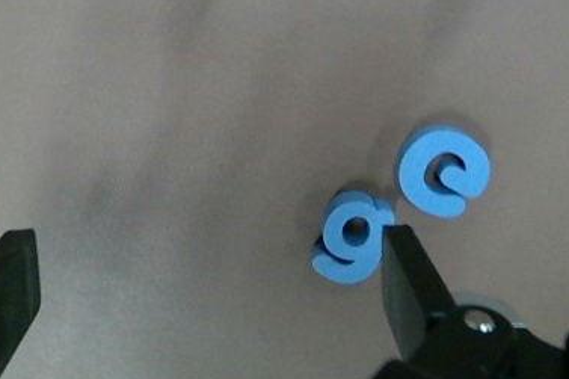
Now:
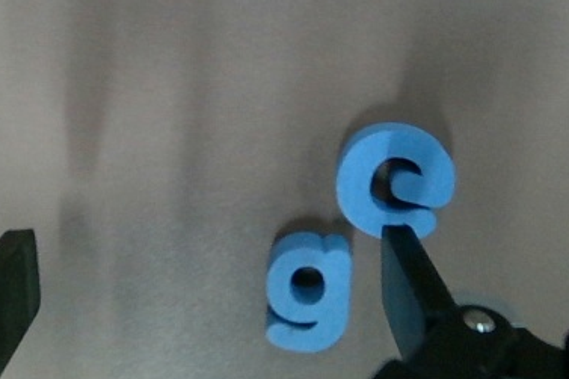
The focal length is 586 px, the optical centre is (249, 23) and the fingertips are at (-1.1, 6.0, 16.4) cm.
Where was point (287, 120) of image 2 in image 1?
[365, 108]
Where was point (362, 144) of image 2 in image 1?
[428, 136]
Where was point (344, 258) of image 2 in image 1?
[389, 217]
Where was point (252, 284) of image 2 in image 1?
[311, 223]
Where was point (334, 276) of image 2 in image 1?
[378, 229]
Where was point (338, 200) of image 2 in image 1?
[399, 173]
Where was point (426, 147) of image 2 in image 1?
[473, 151]
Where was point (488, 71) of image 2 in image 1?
[532, 108]
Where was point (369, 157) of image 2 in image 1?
[431, 147]
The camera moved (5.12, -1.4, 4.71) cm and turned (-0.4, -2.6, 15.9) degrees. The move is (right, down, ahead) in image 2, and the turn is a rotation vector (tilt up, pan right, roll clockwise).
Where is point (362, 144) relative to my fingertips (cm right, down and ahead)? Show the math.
Same point in image 1: (428, 136)
Lens distortion: small
With the camera's turn undone = (428, 136) rotated by (0.4, 2.6, -15.9) degrees = (481, 76)
Disparity in x = 481 - 362 = 119 px
Pixels from centre = 481 - 249 = 232 px
Depth = (focal length * move right - pixels from centre * move ahead) / disparity = (586 * 5.12 - 232 * 4.71) / 119 = (3000.32 - 1092.72) / 119 = 1907.6 / 119 = 16.0 cm
Right of the camera = (x - centre x) * depth / focal length = (362 - 249) * 16.0 / 586 = 3.1 cm
Down from the camera = (y - centre y) * depth / focal length = (144 - 23) * 16.0 / 586 = 3.3 cm
Offset = (right, down, depth) - fingertips = (3.1, 3.3, 16.0) - (-1.1, 6.0, 16.4) = (4.2, -2.7, -0.4) cm
Would the fingertips close on that exact spot? no
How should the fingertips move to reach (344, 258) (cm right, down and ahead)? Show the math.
Same point in image 1: (389, 217)
Lens distortion: small
With the camera's turn undone = (389, 217) rotated by (0.4, 2.6, -15.9) degrees = (465, 165)
Disparity in x = 465 - 344 = 121 px
Pixels from centre = 465 - 249 = 216 px
Depth = (focal length * move right - pixels from centre * move ahead) / disparity = (586 * 5.12 - 216 * 4.71) / 121 = (3000.32 - 1017.36) / 121 = 1982.96 / 121 = 16.4 cm
Right of the camera = (x - centre x) * depth / focal length = (344 - 249) * 16.4 / 586 = 2.7 cm
Down from the camera = (y - centre y) * depth / focal length = (258 - 23) * 16.4 / 586 = 6.6 cm
Offset = (right, down, depth) - fingertips = (2.7, 6.6, 16.4) - (-1.1, 6.0, 16.4) = (3.8, 0.6, 0.0) cm
Would the fingertips close on that exact spot? maybe
